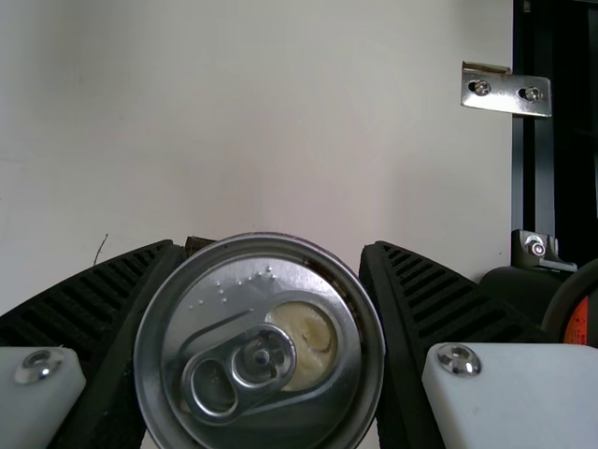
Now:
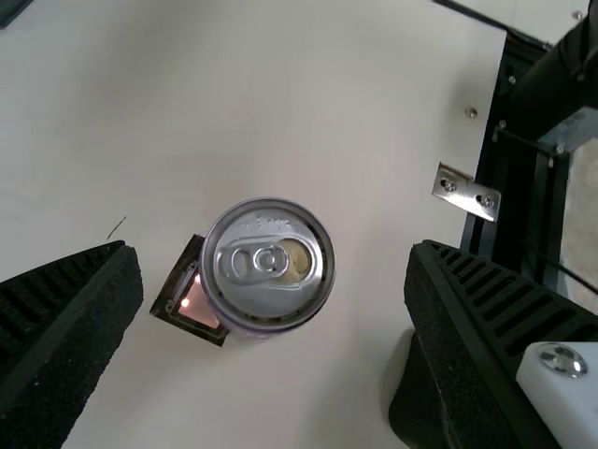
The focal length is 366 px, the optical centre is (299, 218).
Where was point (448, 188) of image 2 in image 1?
[479, 92]
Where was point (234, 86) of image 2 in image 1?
[186, 40]
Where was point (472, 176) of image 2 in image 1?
[508, 67]
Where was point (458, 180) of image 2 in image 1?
[490, 77]
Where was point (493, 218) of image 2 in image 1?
[546, 113]
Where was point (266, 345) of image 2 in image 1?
hidden
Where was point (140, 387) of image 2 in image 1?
hidden
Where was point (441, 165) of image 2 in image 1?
[465, 64]
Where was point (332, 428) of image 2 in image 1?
hidden
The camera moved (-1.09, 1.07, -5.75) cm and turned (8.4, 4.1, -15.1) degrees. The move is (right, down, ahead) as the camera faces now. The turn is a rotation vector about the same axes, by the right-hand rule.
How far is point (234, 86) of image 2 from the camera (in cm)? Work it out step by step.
Same point in image 1: (186, 40)
Lens distortion: small
With the camera's turn undone = (186, 40) rotated by (-8.4, -4.1, 15.1) degrees = (207, 74)
Parallax in x = 207 - 234 = -27 px
Pixels from centre = 207 - 299 = -92 px
Depth = (focal length * move right - pixels from centre * move ahead) / parallax = (366 * (-1.09) - (-92) * (-5.75)) / (-27) = (-398.94 - 529) / (-27) = -927.94 / (-27) = 34.4 cm
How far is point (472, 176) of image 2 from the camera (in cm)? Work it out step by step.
Same point in image 1: (508, 67)
Lens distortion: small
With the camera's turn undone = (508, 67) rotated by (-8.4, -4.1, 15.1) degrees = (491, 181)
Parallax in x = 491 - 472 = 19 px
Pixels from centre = 491 - 299 = 192 px
Depth = (focal length * move right - pixels from centre * move ahead) / parallax = (366 * (-1.09) - 192 * (-5.75)) / 19 = (-398.94 - (-1104)) / 19 = 705.06 / 19 = 37.1 cm
